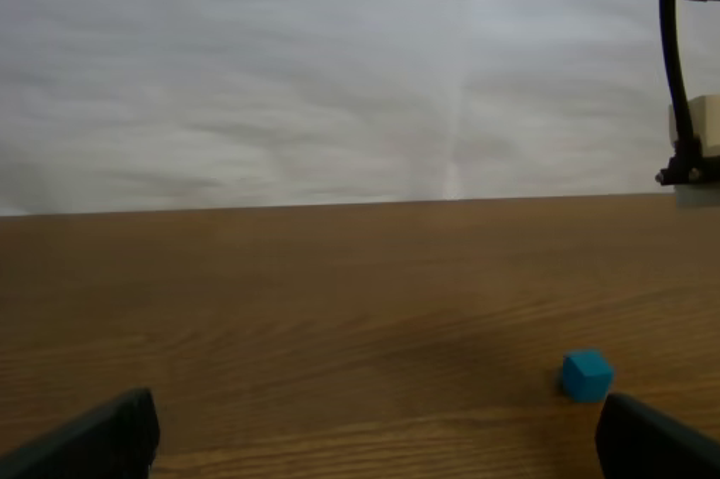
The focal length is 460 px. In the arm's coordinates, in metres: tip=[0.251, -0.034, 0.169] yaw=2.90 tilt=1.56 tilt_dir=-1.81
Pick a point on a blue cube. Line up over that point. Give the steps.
Blue cube: pixel (584, 376)
Where the gripper would land: below the picture
Offset right in the picture ≈ 0.151 m
Offset up in the picture ≈ 0.195 m
Picture right, in the arm's axes = (cos(yaw), sin(yaw)) = (cos(2.90), sin(2.90)) = (-0.971, 0.239)
Picture up, in the arm's axes = (-sin(yaw), cos(yaw)) = (-0.239, -0.971)
Move = offset right × picture right + offset up × picture up = 0.151 × (-0.971, 0.239) + 0.195 × (-0.239, -0.971) = (-0.193, -0.153) m
Goal = tip + move = (0.251, -0.034) + (-0.193, -0.153) = (0.058, -0.187) m
Length of the move = √((-0.193)² + (-0.153)²) = 0.246 m
Lined up before moving (within 0.02 m)? 0.246 ≥ 0.02, so no
